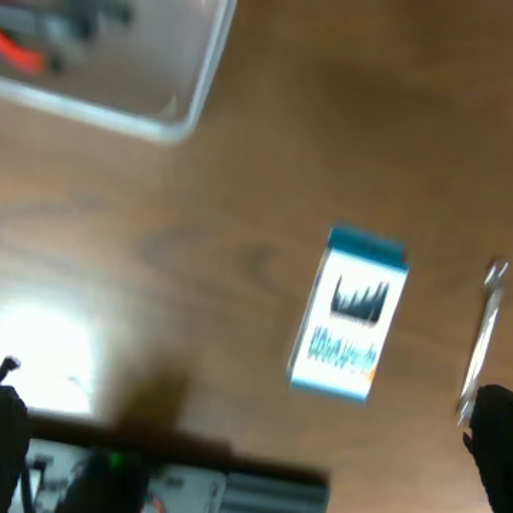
Q: Which way is the blue-and-white card pack at x=361, y=277, left or right of the gripper jaws? Reply in plain English.
A: The answer is right.
Q: How much reach is still needed along the approach axis to get level with the blue-and-white card pack at x=361, y=277? Reply in plain English.
A: It's 29.7 centimetres.
